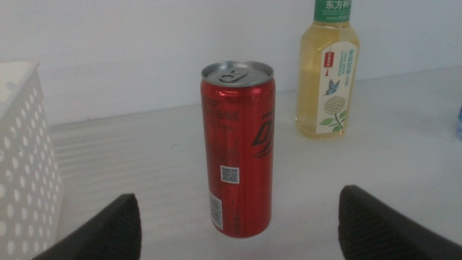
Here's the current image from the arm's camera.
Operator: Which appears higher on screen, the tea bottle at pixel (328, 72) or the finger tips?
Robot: The tea bottle at pixel (328, 72)
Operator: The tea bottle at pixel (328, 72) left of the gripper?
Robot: Nope
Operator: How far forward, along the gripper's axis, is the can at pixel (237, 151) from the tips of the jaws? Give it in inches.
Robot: 4.4 inches
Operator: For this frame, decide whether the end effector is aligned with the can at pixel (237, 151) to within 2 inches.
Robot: Yep
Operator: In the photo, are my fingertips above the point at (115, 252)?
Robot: Yep
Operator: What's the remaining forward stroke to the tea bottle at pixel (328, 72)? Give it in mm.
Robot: 285 millimeters
